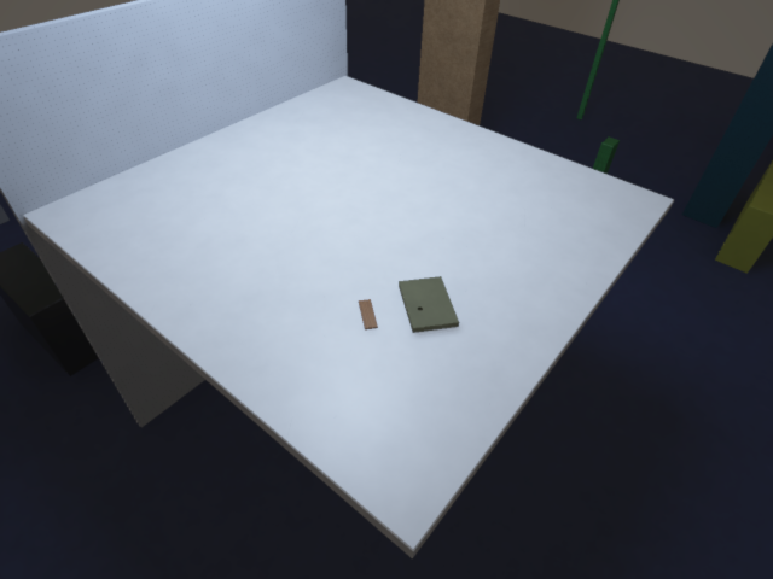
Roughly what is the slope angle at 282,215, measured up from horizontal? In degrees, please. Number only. 0
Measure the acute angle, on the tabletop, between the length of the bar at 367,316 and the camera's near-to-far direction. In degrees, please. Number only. 13
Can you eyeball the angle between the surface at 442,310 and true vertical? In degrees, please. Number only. 90
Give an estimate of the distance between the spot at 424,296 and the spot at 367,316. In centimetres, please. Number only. 11.8
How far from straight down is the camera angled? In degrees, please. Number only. 45
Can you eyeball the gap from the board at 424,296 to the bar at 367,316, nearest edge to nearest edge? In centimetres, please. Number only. 6.0
